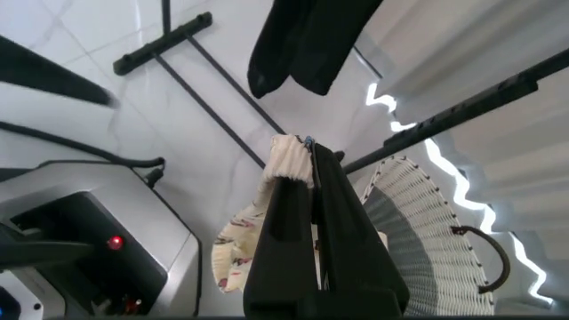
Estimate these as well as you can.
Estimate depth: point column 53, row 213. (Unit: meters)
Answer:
Roughly 0.574 m from the viewpoint.
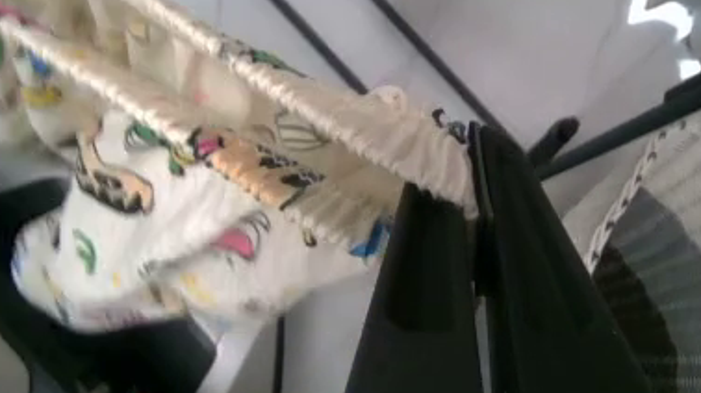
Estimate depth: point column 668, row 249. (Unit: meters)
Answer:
Roughly 0.767 m from the viewpoint.
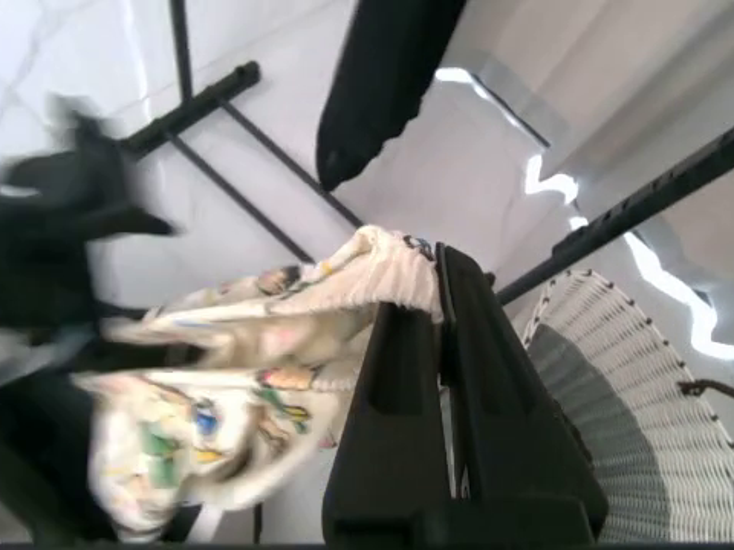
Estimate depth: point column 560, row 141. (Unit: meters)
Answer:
Roughly 1.208 m from the viewpoint.
